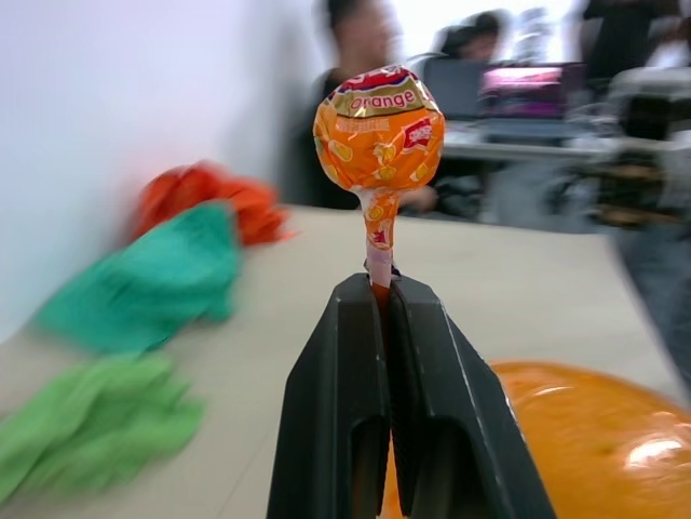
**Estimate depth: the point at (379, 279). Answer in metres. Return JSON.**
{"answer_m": 0.09}

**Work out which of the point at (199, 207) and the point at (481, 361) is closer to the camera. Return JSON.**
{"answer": "point at (481, 361)"}

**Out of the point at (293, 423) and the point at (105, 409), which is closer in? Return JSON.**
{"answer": "point at (293, 423)"}

